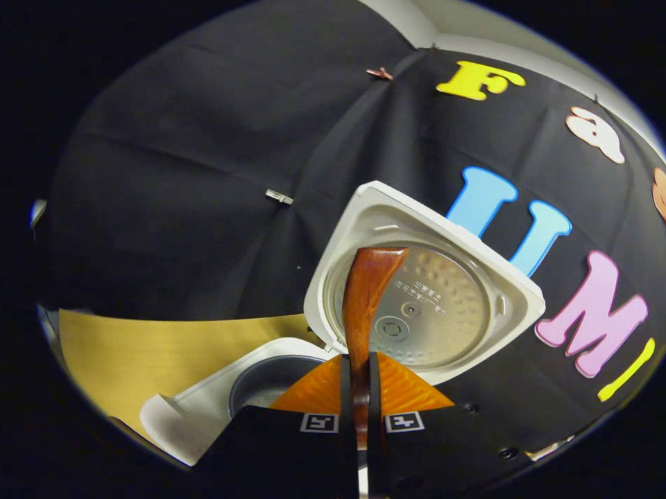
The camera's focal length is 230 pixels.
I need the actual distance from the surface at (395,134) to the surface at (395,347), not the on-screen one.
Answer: 64.9 cm.
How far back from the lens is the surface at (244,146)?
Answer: 81.7 cm.
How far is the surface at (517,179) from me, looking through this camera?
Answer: 41.7 cm.
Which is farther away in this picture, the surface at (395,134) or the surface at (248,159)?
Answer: The surface at (248,159).
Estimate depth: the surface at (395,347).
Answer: 24.0 cm.
